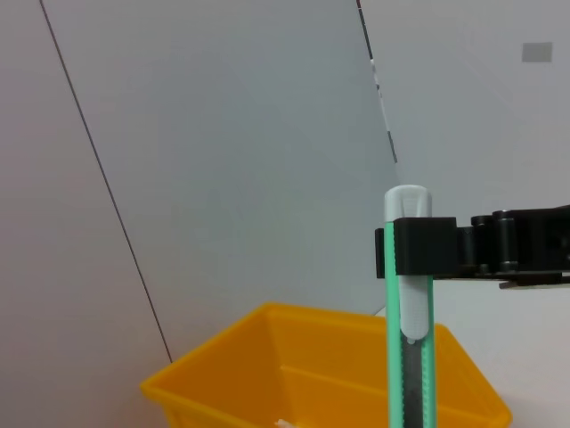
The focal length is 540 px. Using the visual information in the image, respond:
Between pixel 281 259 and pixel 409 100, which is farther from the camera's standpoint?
pixel 409 100

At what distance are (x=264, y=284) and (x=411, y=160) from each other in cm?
28.5

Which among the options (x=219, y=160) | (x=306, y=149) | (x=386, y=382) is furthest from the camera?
(x=306, y=149)

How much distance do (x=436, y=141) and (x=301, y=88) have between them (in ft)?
0.639

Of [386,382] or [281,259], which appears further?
[281,259]

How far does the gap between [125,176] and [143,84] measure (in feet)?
0.287

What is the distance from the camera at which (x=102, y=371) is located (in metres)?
0.455

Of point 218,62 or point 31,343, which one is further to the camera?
point 218,62

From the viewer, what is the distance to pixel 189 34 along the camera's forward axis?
53.0 centimetres

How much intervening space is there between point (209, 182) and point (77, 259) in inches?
5.87

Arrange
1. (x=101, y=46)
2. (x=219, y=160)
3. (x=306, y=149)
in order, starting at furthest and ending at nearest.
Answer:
(x=306, y=149)
(x=219, y=160)
(x=101, y=46)

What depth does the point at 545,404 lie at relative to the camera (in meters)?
0.450

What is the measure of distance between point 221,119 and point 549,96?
35.7 cm

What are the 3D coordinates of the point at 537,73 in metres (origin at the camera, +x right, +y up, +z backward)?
(0.281, 0.155, -0.596)

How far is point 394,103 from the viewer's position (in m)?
0.715

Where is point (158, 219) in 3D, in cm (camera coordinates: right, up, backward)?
(-11.0, -0.3, -49.7)

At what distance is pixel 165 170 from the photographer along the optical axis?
50.4cm

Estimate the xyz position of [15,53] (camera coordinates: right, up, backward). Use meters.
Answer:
(-0.202, 0.125, -0.421)

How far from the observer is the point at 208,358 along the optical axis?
0.449 m

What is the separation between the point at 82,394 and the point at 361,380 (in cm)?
22.5

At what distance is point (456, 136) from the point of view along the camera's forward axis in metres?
0.678

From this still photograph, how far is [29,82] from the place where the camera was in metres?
0.427

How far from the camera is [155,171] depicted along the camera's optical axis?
496mm
